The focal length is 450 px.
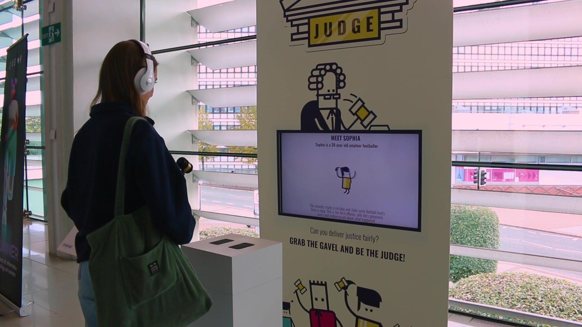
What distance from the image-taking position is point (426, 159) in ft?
8.96

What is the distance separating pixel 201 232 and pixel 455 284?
115 inches

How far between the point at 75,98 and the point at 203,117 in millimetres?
1450

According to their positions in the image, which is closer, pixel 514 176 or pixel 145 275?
pixel 145 275

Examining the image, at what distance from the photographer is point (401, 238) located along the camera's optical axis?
9.36 ft

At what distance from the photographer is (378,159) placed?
9.45 feet

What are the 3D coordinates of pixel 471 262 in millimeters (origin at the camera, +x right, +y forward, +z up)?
(1346, 3381, -737)

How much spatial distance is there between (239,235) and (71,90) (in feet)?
11.5

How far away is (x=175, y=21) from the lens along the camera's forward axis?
5203mm

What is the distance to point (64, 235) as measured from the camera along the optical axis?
5336mm

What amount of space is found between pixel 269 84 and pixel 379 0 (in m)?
1.03

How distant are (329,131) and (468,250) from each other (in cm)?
126

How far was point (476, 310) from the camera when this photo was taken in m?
3.12

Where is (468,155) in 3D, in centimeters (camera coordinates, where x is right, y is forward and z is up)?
(123, 315, 5)

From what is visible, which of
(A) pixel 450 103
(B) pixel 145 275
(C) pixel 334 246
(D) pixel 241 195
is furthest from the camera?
(D) pixel 241 195

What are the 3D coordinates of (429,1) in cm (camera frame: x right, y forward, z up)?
(82, 269, 96)

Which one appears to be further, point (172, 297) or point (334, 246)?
point (334, 246)

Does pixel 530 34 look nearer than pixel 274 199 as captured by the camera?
Yes

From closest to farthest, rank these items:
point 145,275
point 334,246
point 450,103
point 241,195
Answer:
1. point 145,275
2. point 450,103
3. point 334,246
4. point 241,195

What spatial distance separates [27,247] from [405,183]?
5.24 metres

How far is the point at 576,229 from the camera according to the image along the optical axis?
2834mm

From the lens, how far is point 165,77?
5066 mm

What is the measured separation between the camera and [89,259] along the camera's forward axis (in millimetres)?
1743
